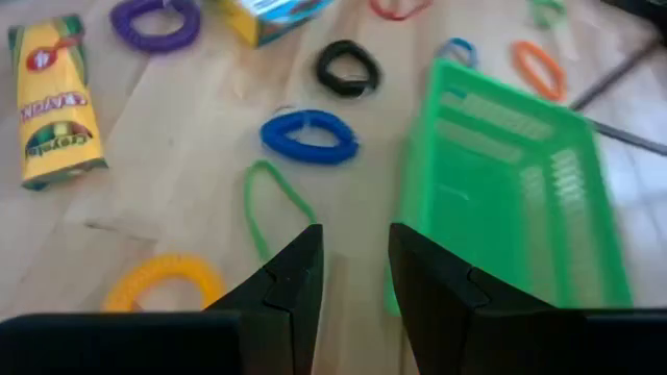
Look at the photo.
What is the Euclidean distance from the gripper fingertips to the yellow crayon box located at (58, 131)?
5.9 inches
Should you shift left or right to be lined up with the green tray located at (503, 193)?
right
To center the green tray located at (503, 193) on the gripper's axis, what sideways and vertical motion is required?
right by 4.4 inches, then down by 1.4 inches
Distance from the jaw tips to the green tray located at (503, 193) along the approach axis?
5.1 inches
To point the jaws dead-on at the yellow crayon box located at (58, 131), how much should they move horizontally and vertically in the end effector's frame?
left by 5.4 inches, then up by 1.0 inches
